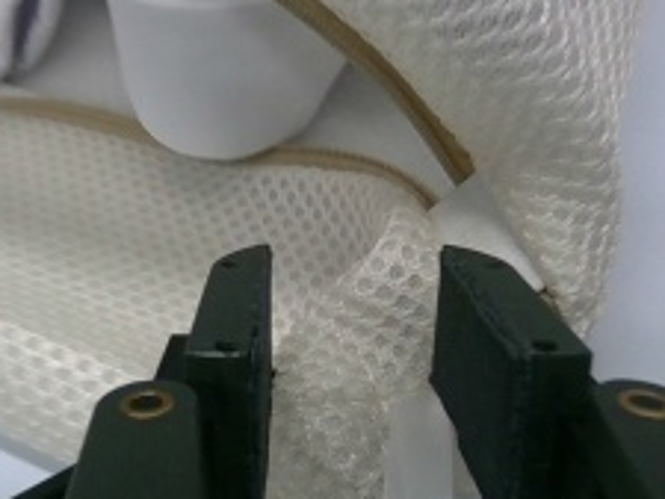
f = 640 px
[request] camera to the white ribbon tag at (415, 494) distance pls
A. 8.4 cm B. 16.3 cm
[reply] A.
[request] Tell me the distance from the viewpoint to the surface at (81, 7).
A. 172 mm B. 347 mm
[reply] A.
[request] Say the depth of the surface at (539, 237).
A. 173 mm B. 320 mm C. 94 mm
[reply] C.
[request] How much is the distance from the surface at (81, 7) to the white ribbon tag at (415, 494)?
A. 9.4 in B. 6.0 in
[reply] B.
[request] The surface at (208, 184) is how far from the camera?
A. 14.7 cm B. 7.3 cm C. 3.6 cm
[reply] A.
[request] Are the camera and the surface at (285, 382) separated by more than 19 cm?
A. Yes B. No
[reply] B.
